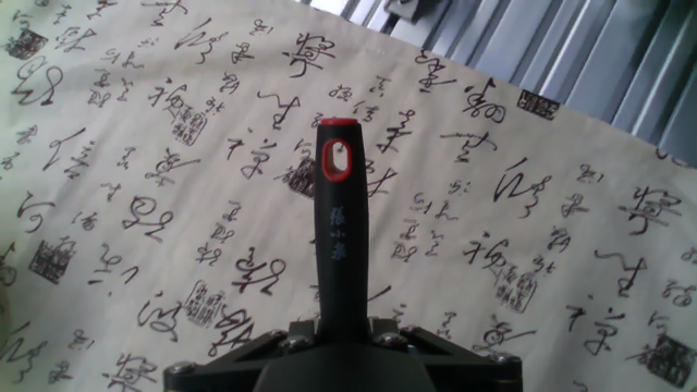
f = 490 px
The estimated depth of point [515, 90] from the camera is 16.2 inches.
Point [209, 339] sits 15.6 inches from the camera.
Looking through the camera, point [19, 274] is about 16.6 inches away.
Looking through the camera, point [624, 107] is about 16.0 inches away.
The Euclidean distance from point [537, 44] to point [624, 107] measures 3.5 inches.
